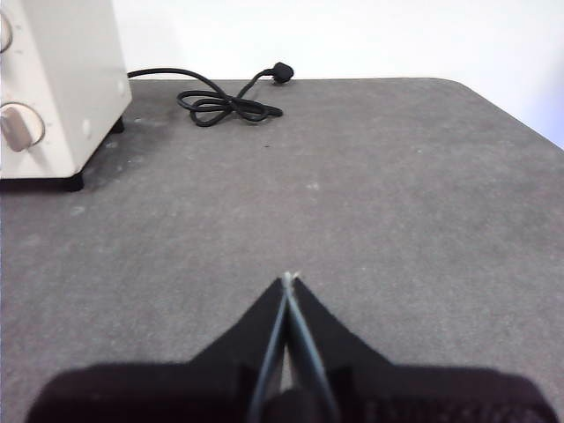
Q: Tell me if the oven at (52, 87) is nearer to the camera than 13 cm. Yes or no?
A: No.
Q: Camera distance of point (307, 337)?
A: The camera depth at point (307, 337) is 8.8 cm.
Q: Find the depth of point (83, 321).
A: The photo places point (83, 321) at a depth of 26.1 cm.
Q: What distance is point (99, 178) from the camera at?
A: From where the picture was taken, point (99, 178) is about 41.1 cm away.
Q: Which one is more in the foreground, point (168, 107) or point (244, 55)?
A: Between point (244, 55) and point (168, 107), the nearer to the camera turns out to be point (168, 107).
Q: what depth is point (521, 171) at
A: The camera is separated from point (521, 171) by 45.3 cm.
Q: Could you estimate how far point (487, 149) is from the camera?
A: In camera coordinates, point (487, 149) has a depth of 49.9 cm.
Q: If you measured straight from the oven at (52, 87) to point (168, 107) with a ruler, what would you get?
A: The straight-line distance between the oven at (52, 87) and point (168, 107) is 28.0 cm.
